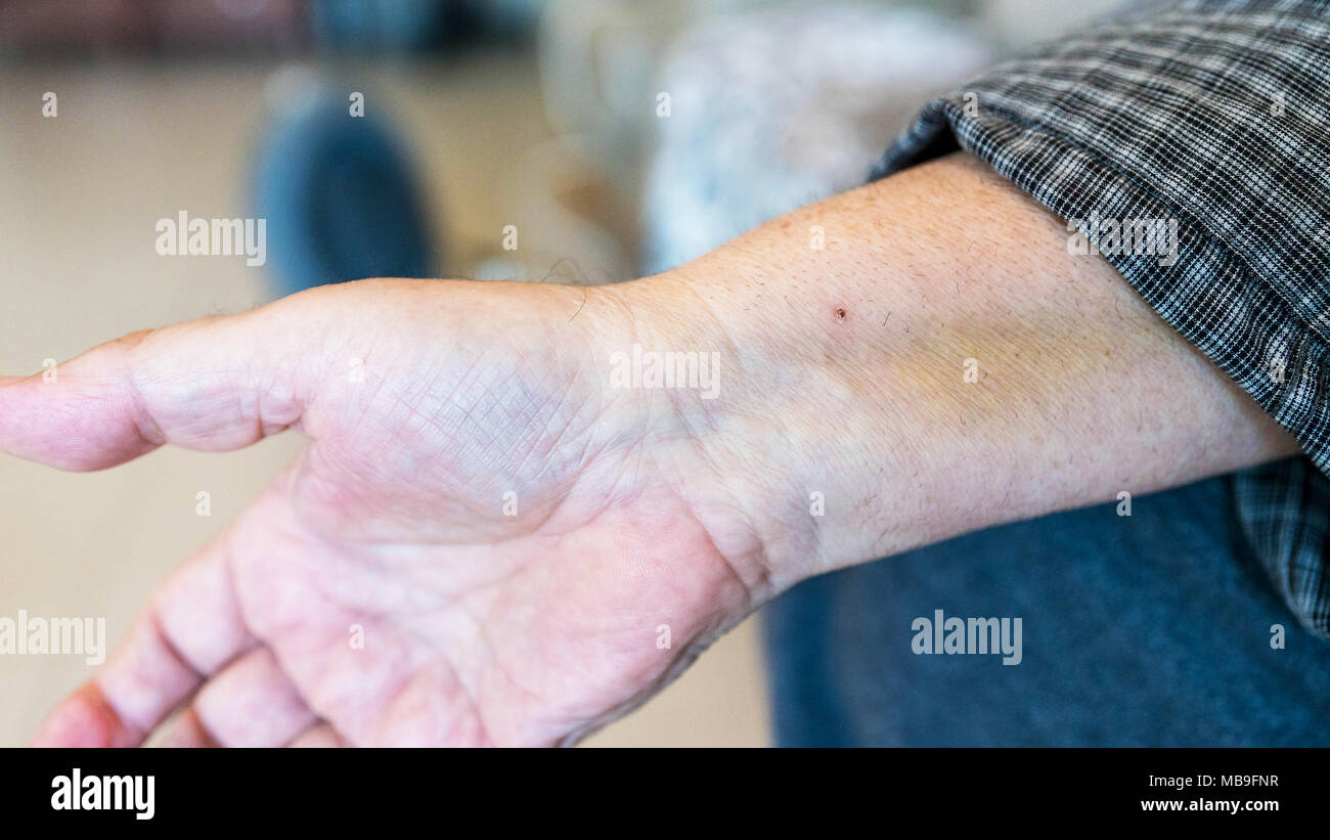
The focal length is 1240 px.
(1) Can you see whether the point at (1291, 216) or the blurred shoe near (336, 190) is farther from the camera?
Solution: The blurred shoe near (336, 190), I'd say.
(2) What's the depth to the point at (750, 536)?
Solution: That's 371 millimeters.
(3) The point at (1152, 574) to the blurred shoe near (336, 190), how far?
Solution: I get 507 millimeters.
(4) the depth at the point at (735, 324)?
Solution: Approximately 359 millimeters.
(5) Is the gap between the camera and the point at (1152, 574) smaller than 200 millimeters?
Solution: no
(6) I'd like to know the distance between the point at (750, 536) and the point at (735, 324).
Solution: ~64 millimeters
